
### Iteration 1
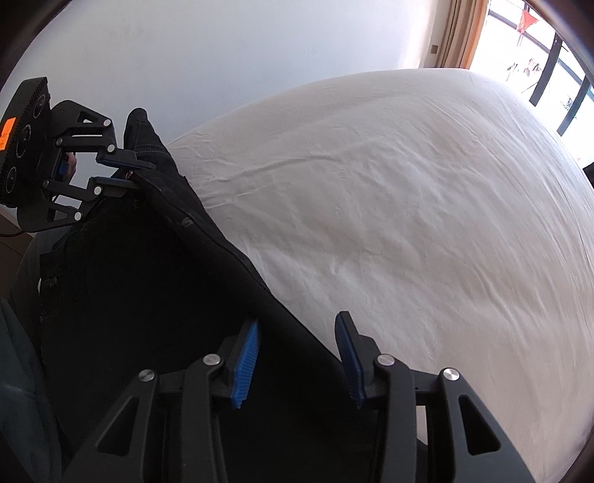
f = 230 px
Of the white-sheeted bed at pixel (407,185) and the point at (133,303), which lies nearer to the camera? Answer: The point at (133,303).
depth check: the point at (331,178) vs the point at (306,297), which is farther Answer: The point at (331,178).

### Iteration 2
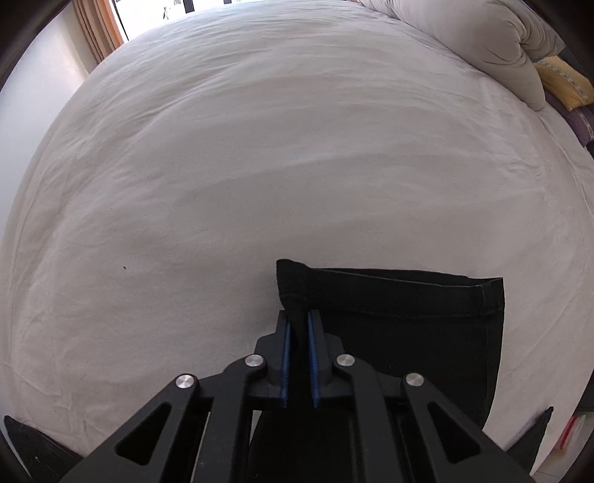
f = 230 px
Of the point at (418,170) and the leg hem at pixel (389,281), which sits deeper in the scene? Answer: The point at (418,170).
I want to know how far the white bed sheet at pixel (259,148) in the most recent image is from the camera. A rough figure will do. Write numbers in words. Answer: Sixteen centimetres.
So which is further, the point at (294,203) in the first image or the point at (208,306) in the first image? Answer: The point at (294,203) in the first image.

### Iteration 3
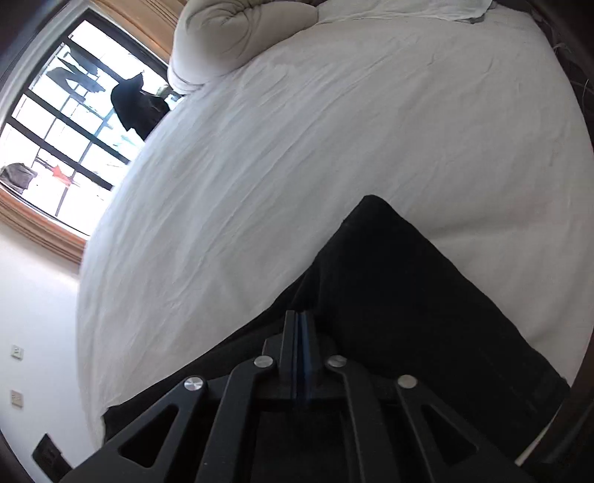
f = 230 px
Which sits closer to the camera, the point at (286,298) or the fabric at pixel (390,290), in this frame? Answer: The fabric at pixel (390,290).
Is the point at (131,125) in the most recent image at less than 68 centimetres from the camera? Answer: Nope.

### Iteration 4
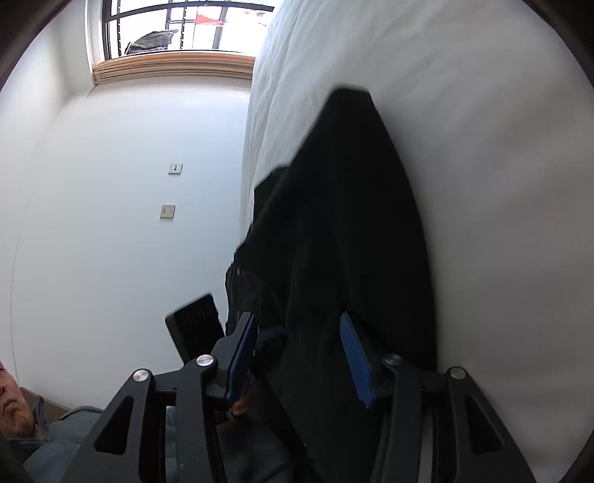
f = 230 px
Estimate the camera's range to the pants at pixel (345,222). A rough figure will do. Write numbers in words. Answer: Ten centimetres.
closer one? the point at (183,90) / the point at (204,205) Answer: The point at (204,205).
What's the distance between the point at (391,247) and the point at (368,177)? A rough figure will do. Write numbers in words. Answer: Three centimetres.

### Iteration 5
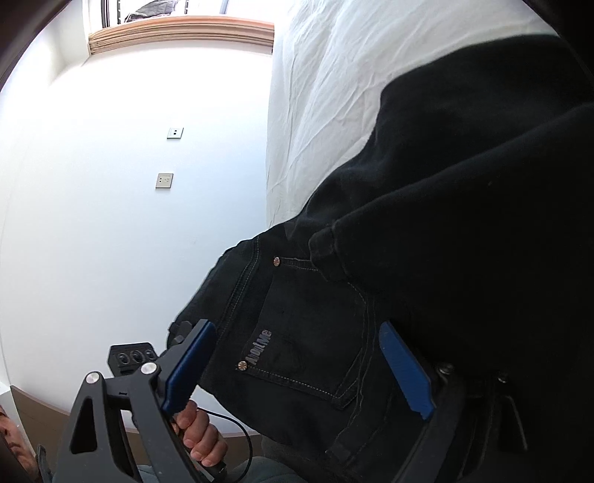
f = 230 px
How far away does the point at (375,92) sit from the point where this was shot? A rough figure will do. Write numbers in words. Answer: Eleven centimetres.
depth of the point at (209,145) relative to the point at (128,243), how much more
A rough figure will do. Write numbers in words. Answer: Nineteen centimetres.
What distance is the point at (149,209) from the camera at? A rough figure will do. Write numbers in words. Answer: Ninety-four centimetres.
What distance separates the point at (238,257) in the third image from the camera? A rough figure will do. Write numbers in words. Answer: Eighteen centimetres.
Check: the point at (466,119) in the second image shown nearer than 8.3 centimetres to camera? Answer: Nope.
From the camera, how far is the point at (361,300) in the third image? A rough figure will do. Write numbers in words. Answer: Twelve centimetres.
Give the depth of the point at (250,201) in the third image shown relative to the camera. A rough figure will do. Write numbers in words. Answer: Twenty-one centimetres.
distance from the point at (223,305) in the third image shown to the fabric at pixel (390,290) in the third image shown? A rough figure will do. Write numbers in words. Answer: Thirteen centimetres.
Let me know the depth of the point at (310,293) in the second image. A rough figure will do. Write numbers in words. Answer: Thirteen centimetres.
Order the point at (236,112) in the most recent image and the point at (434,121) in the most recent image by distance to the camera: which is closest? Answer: The point at (434,121) in the most recent image.
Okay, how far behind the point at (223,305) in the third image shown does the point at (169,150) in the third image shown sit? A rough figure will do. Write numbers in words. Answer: Thirty centimetres.
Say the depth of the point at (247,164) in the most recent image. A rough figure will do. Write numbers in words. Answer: One hundred fourteen centimetres.
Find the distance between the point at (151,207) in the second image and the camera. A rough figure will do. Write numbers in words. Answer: Fifteen centimetres.
